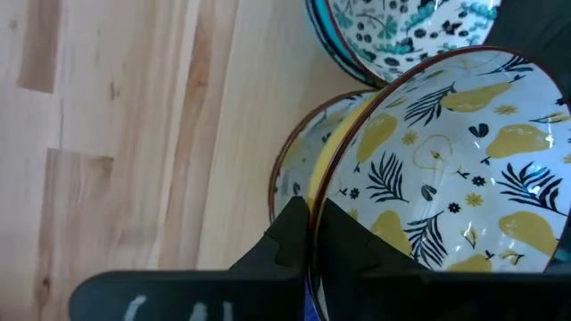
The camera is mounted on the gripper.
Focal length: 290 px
camera-to-point at (277,127) distance (cm): 25.7
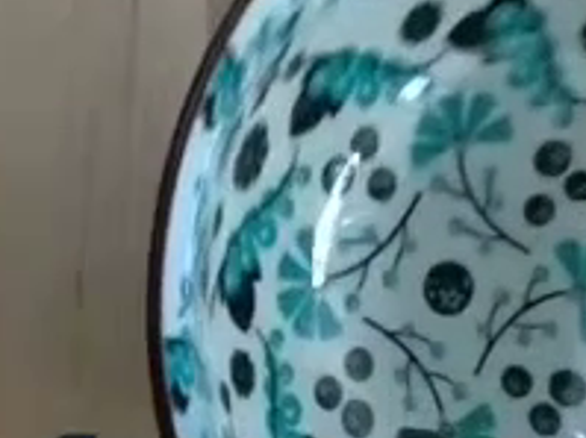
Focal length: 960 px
camera-to-point at (351,371) distance (cm): 14.9
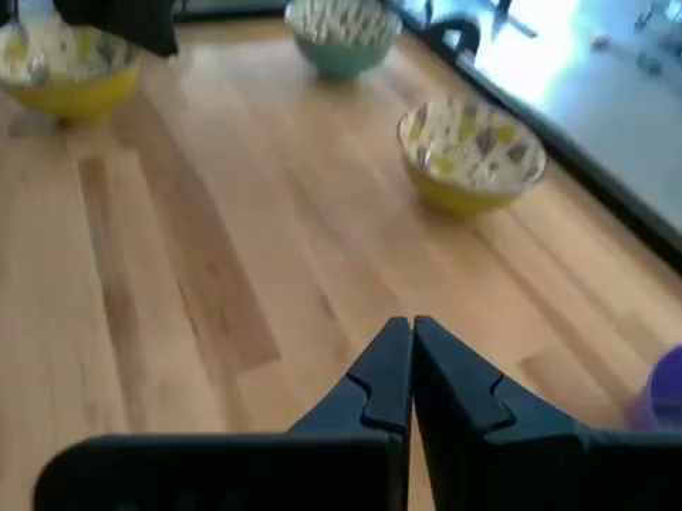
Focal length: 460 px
camera-to-point at (524,41) distance (cm): 273.4
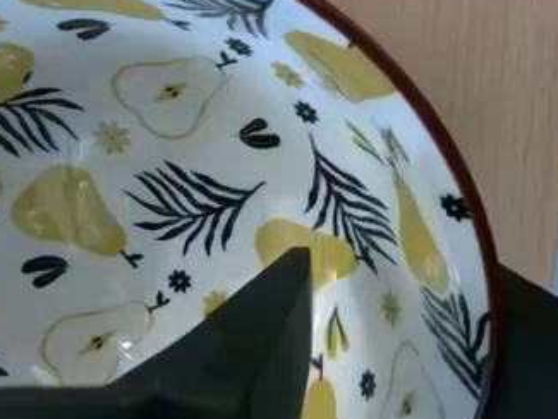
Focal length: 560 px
camera-to-point at (66,186) distance (cm): 12.8
